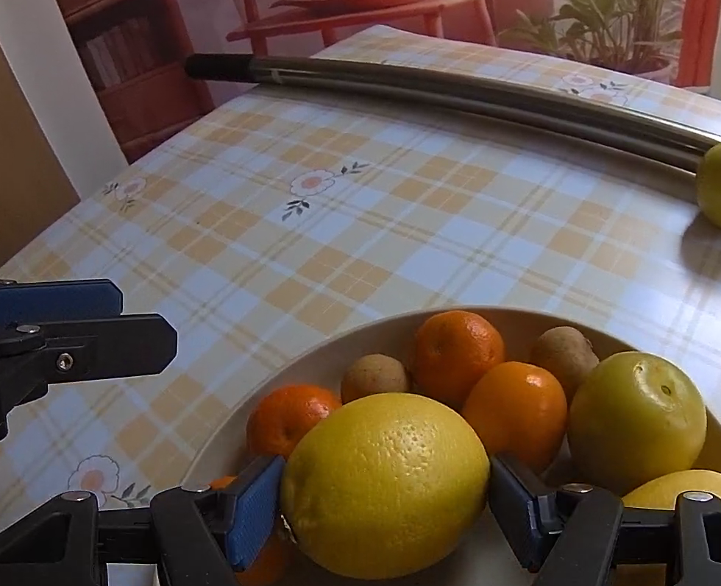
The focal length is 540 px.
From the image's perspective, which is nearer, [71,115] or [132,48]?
[132,48]

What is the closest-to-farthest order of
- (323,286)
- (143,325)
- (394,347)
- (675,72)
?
1. (143,325)
2. (394,347)
3. (323,286)
4. (675,72)

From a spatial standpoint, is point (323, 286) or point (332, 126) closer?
point (323, 286)

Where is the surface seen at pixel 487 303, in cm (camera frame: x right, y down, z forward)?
(5.9, 0.5, 25.1)

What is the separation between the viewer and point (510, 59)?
0.46 meters

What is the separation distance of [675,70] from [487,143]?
888mm

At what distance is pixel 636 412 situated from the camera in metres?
0.14

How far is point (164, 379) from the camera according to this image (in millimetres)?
259

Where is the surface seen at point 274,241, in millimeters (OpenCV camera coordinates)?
(-50, -31, 321)

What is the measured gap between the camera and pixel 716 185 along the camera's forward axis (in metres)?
0.24

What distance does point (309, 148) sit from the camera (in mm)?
396

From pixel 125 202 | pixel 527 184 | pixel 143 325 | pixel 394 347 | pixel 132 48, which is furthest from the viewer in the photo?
pixel 132 48

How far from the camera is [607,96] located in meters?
0.38

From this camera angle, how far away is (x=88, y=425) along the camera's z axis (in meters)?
0.25

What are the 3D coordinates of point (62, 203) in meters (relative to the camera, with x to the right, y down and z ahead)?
(-0.672, -0.210, 1.100)

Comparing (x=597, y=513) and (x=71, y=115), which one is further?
(x=71, y=115)

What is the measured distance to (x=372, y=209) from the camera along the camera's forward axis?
324mm

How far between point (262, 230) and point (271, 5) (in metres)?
0.70

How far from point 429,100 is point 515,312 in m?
0.24

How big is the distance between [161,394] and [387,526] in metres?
0.17

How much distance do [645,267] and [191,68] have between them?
21.29 inches

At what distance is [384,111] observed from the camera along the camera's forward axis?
0.42 metres

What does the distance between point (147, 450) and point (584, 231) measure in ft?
0.80
